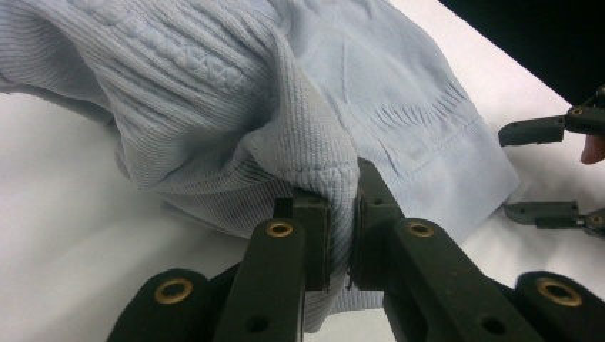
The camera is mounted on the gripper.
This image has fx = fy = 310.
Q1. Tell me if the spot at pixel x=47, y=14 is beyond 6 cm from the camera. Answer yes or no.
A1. Yes.

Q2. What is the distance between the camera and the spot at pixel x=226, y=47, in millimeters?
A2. 88 mm.

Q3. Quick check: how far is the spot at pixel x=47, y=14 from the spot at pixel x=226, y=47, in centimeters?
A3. 4.4 cm.

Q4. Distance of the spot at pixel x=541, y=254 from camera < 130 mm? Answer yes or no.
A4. No.

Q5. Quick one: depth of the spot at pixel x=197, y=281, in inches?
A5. 2.4 in.

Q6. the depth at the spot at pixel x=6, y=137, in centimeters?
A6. 15.0 cm.

